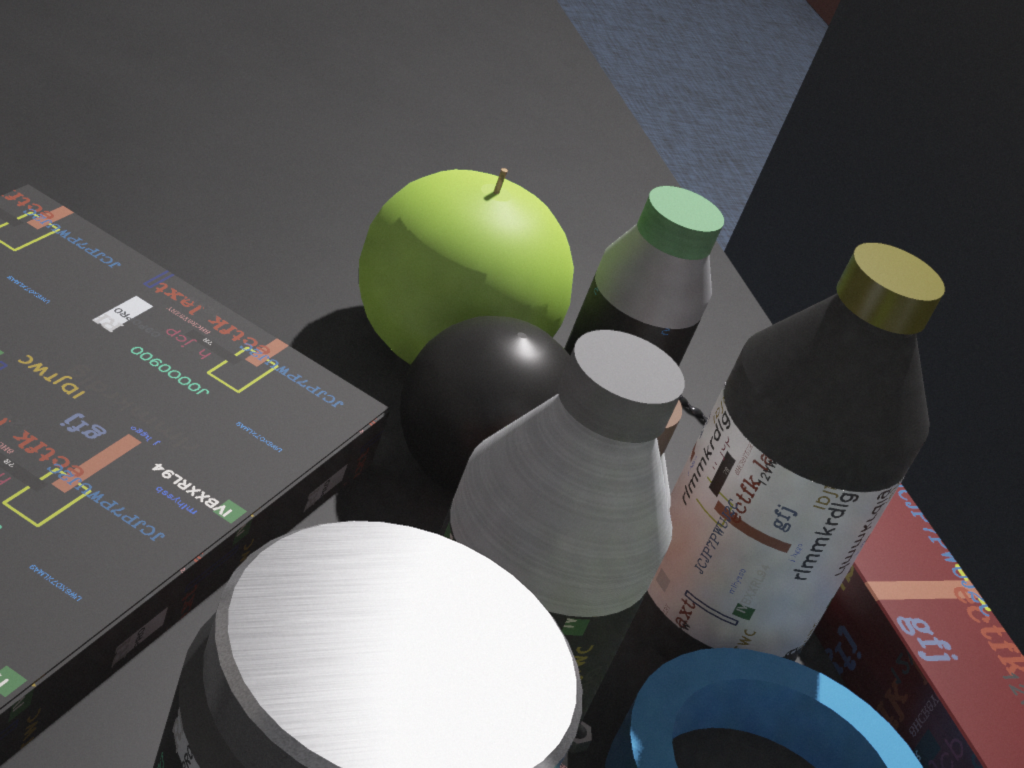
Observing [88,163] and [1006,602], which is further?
[1006,602]

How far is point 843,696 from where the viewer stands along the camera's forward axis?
55.5 cm

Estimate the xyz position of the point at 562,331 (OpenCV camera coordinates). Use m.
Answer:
(0.022, -0.023, 0.724)

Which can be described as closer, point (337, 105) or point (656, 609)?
point (656, 609)

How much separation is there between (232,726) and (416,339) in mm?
336

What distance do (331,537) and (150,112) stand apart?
463 millimetres

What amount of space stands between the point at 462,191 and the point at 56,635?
24.5cm

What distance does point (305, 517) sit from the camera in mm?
577

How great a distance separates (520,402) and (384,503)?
0.065m

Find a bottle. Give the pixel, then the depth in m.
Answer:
(796, 465), 0.524 m

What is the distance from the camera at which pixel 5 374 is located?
0.546m

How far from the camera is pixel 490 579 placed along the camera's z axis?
34.8cm

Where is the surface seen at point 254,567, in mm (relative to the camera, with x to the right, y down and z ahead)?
(-50, 36, 328)

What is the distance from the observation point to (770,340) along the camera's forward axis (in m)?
0.536

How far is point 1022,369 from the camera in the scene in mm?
1117

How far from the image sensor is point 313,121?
802 mm

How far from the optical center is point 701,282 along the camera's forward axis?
63.6 cm

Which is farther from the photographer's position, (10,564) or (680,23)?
(680,23)
